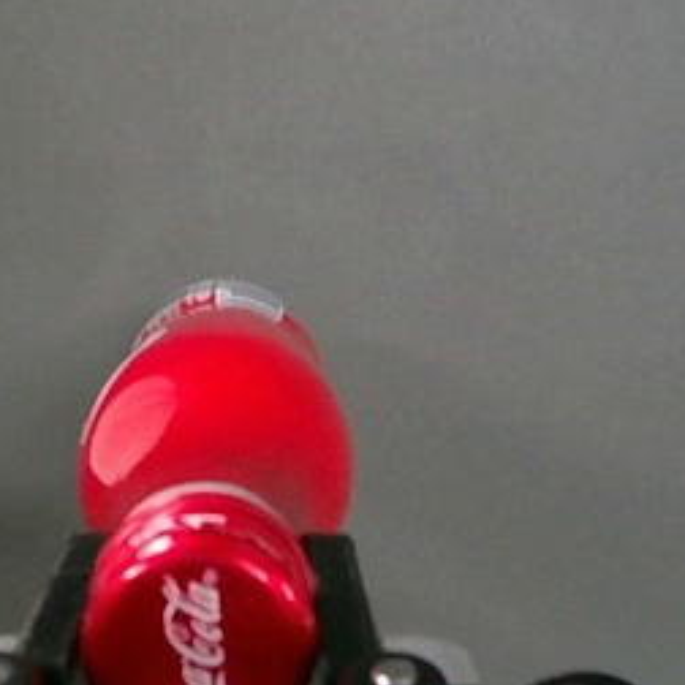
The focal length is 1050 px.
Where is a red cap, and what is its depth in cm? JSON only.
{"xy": [199, 626], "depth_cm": 11.1}
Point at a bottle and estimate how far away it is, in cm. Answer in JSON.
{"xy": [216, 447], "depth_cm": 15.0}
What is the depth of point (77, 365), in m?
0.334
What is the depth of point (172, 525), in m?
0.115
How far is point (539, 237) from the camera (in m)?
0.343
